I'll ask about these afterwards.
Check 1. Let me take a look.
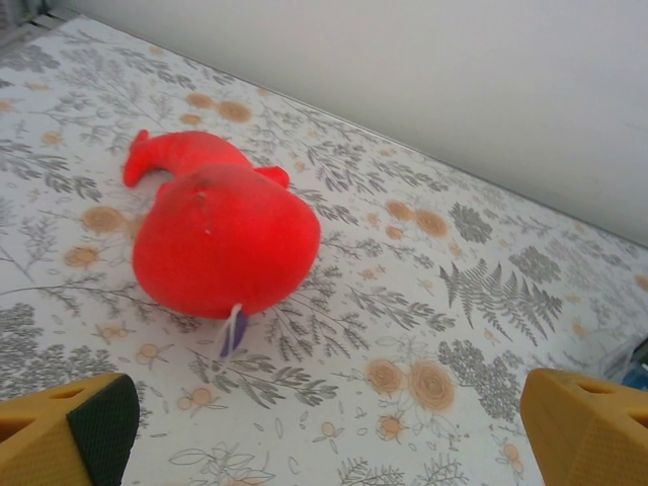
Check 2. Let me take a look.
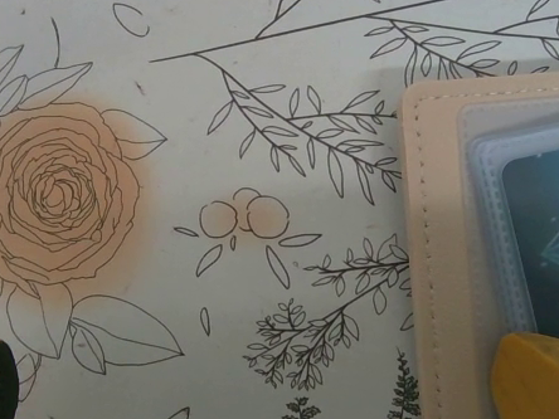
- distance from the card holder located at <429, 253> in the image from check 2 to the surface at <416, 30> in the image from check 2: 5 cm
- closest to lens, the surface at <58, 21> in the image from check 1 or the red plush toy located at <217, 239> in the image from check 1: the red plush toy located at <217, 239> in the image from check 1
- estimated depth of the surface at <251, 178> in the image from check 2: 11 cm
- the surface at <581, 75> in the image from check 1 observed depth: 48 cm
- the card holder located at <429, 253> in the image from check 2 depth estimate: 11 cm
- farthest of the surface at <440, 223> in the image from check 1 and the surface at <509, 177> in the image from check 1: the surface at <509, 177> in the image from check 1
